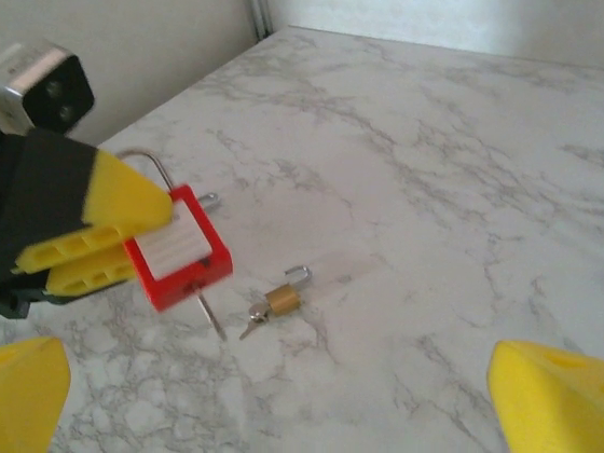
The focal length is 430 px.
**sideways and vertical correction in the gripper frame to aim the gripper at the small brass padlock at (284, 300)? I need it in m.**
To line the gripper up with the small brass padlock at (284, 300) in its own frame, it should move 0.005m to the right and 0.159m down.

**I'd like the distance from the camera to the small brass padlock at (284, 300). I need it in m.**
The range from the camera to the small brass padlock at (284, 300) is 0.363m.

